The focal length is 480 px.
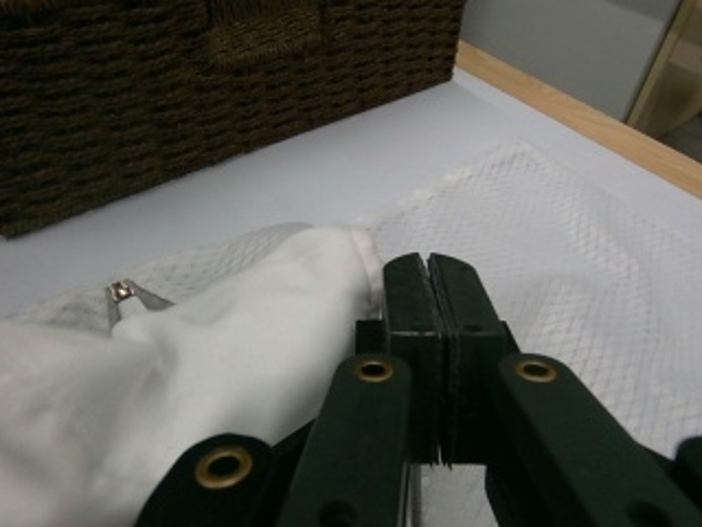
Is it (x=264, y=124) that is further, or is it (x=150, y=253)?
(x=264, y=124)

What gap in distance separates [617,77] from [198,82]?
1.38m

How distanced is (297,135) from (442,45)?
153 mm

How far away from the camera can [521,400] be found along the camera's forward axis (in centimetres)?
6.2

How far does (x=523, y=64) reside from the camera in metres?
1.51

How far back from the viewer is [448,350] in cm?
8.1

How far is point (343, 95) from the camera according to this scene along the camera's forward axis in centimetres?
37.2

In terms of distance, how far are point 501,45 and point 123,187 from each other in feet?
5.05

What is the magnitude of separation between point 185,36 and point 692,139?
5.771ft

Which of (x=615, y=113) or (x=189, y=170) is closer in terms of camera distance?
(x=189, y=170)

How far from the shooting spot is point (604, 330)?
0.24 metres

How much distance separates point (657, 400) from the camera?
0.21 meters

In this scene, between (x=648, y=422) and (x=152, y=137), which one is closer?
(x=648, y=422)

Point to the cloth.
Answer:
(194,352)

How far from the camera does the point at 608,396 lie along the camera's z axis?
0.22 metres

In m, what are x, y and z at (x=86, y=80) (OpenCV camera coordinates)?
(-0.139, -0.097, 0.260)

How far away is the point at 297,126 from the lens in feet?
1.19

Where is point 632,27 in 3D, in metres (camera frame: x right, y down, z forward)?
(0.752, -0.630, 1.214)
